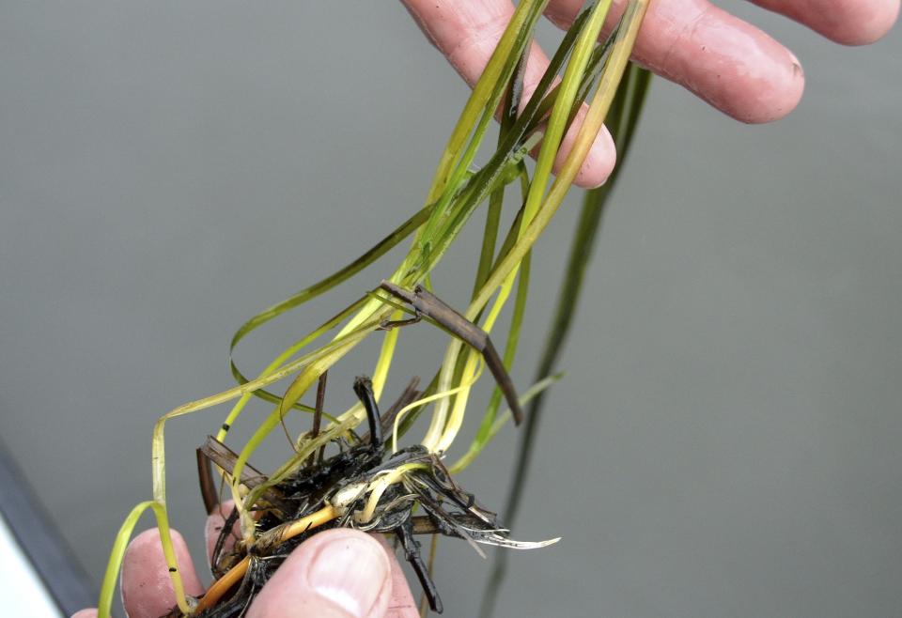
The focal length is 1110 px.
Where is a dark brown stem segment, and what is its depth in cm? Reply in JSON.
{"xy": [462, 333], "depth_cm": 23.5}
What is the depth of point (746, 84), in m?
0.28
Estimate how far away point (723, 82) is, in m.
0.28
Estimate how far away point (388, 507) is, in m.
0.25
